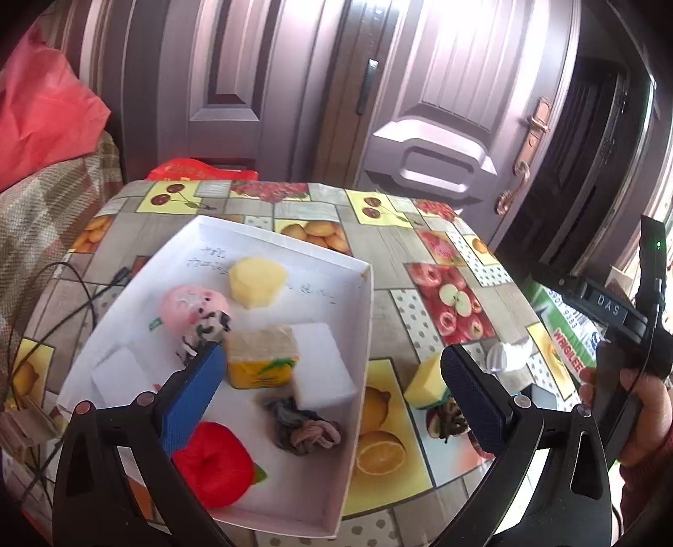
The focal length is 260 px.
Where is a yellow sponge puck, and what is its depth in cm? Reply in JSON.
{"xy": [258, 283], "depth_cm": 28.1}
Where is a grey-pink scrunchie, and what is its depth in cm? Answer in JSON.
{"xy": [303, 431], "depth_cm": 17.1}
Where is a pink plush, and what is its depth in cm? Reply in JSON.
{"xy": [189, 306], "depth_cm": 21.6}
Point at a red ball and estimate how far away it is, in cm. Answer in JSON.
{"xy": [215, 464], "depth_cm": 12.8}
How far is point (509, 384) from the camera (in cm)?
28.4
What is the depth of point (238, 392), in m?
0.21
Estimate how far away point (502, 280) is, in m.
0.45
